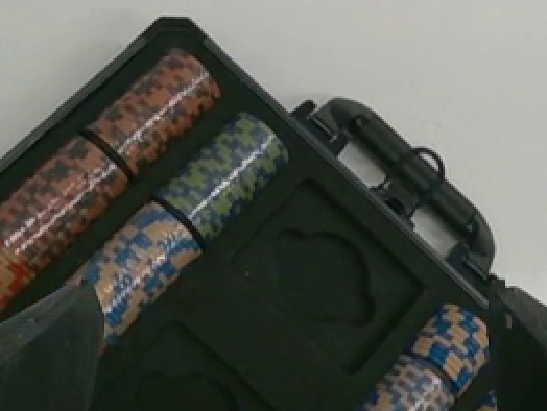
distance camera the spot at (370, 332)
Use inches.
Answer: 17.8 inches
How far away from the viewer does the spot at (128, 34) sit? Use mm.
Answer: 511 millimeters
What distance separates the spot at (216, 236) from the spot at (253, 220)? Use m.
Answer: 0.023 meters
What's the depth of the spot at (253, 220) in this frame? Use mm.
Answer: 445 millimeters
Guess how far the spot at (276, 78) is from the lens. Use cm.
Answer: 52.2 centimeters
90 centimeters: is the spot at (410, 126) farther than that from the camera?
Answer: No
